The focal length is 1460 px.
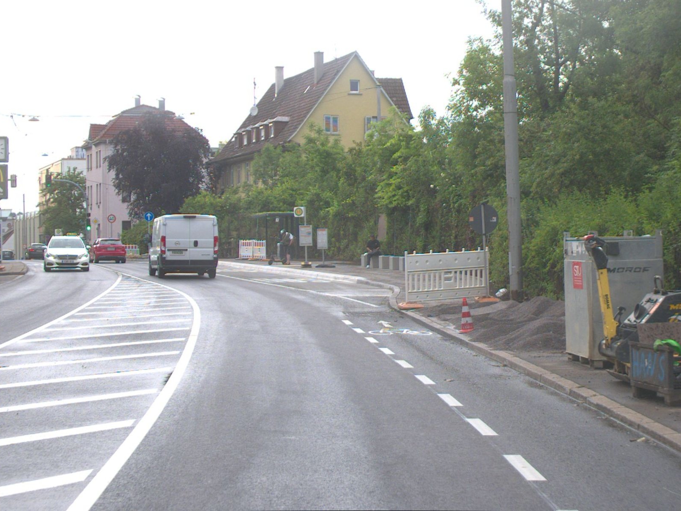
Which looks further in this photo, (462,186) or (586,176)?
(462,186)

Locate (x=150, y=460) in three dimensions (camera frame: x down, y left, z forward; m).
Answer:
(1.35, 1.26, 9.73)

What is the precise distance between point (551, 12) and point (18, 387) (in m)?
30.6

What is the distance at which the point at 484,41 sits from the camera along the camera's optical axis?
45.0 meters

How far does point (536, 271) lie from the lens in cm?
2805

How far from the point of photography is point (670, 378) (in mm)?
12221

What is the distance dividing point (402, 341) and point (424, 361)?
128 inches

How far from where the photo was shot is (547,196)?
96.6 ft

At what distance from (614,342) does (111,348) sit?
728cm

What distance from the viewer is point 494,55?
148ft

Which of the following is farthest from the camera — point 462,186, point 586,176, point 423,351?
point 462,186

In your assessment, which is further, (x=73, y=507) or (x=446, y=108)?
(x=446, y=108)

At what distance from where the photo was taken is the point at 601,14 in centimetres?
3996

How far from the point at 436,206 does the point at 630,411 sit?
4461 cm

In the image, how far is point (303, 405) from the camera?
13072mm

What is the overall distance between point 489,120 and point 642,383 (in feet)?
103

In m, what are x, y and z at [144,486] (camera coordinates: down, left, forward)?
(1.37, 1.17, 8.74)

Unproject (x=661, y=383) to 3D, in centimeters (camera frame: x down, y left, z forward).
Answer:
(107, -272, 1231)

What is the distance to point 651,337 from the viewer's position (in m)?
12.9

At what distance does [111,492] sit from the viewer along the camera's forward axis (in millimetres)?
8597

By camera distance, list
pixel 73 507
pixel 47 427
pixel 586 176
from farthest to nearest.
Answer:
pixel 586 176 → pixel 47 427 → pixel 73 507

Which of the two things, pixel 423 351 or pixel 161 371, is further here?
pixel 423 351

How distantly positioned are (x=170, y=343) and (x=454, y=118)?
3357 centimetres
